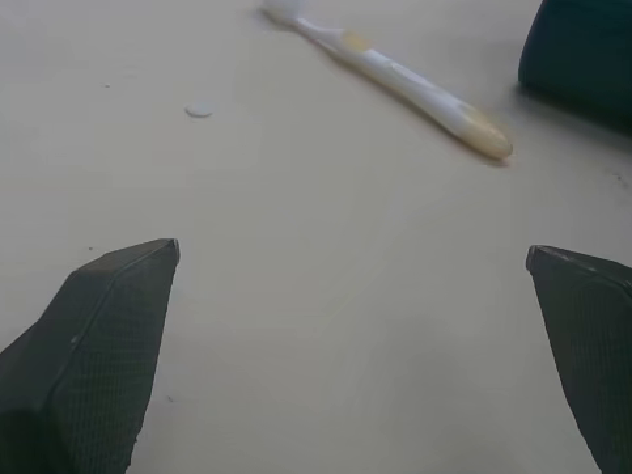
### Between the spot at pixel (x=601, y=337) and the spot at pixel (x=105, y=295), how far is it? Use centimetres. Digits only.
7.1

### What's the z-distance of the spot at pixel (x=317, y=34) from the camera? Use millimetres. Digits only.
249

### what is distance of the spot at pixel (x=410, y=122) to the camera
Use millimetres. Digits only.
215

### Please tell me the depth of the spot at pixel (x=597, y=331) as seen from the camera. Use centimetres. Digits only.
7.6

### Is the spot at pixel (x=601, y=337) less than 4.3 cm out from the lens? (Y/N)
N.

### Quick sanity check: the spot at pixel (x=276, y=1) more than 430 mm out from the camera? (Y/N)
N.

